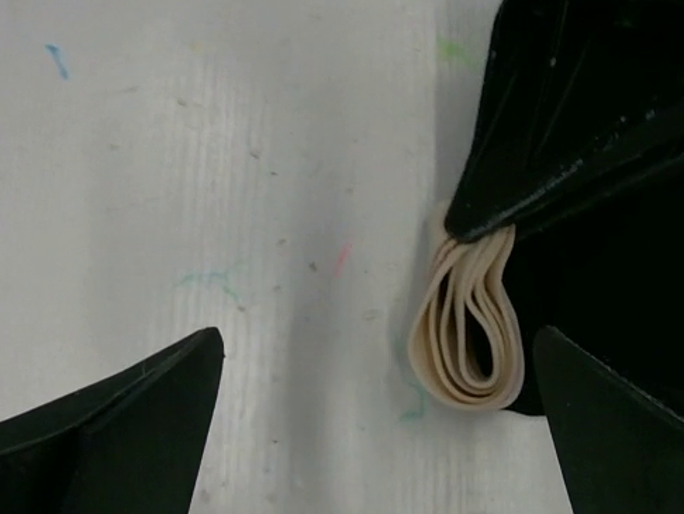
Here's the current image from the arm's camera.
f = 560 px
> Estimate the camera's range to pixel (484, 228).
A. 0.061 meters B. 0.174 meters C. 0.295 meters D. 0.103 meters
B.
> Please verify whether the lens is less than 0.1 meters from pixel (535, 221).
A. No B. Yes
A.
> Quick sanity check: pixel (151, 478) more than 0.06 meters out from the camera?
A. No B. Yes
B.
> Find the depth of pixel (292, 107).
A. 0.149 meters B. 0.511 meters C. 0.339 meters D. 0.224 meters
D.
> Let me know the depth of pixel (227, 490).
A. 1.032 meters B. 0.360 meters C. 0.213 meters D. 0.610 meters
C.
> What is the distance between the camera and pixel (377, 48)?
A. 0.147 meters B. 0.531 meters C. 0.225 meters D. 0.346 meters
C.
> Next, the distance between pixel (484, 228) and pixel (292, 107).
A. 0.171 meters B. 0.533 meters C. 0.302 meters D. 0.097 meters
D.
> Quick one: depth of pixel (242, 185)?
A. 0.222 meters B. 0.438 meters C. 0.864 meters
A.
